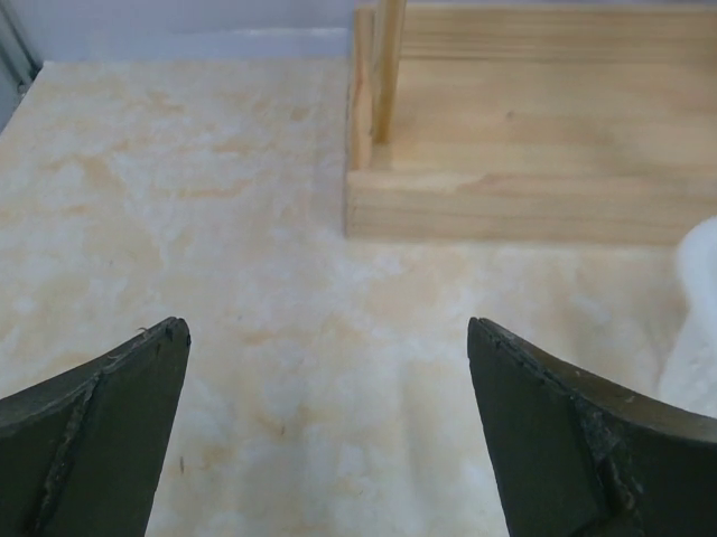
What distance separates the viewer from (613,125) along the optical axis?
42.3 centimetres

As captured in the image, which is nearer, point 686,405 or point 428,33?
point 686,405

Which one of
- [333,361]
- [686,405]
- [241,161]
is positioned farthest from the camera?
[241,161]

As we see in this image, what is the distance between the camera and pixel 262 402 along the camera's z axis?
273 millimetres

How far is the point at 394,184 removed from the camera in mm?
305

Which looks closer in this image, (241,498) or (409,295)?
(241,498)

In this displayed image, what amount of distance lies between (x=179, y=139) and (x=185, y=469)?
270 millimetres

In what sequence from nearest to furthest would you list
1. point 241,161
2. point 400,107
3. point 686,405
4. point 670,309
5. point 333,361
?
1. point 686,405
2. point 333,361
3. point 670,309
4. point 241,161
5. point 400,107

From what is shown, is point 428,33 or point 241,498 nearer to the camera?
point 241,498

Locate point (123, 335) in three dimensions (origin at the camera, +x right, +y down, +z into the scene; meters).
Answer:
(-0.147, 0.042, 0.293)

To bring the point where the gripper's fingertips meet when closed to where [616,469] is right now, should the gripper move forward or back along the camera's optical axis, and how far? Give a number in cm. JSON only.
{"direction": "back", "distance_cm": 7.3}

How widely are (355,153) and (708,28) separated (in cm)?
36.4

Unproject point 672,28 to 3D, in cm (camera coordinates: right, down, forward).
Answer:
(27.9, -21.4, 44.6)

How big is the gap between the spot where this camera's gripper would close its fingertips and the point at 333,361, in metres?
0.146

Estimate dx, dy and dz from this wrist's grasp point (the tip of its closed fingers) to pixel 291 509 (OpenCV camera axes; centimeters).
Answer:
(-2.4, 10.3, 9.3)

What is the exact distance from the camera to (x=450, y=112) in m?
0.425

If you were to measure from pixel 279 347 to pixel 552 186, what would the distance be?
0.195 metres

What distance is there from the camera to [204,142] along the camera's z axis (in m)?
0.399

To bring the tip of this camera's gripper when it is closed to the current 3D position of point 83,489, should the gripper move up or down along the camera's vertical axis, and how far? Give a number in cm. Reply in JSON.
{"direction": "down", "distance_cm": 2.1}

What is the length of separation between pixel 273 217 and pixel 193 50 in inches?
9.67

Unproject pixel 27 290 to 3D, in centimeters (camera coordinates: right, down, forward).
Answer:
(-22.3, 1.5, 30.8)

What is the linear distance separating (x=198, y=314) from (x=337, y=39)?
33.3cm

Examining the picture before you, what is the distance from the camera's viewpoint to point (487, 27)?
1.467ft

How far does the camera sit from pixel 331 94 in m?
0.444

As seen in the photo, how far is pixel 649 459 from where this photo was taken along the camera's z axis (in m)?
0.068

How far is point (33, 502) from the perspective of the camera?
0.226 feet

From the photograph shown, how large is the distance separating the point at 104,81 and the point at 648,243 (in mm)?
483
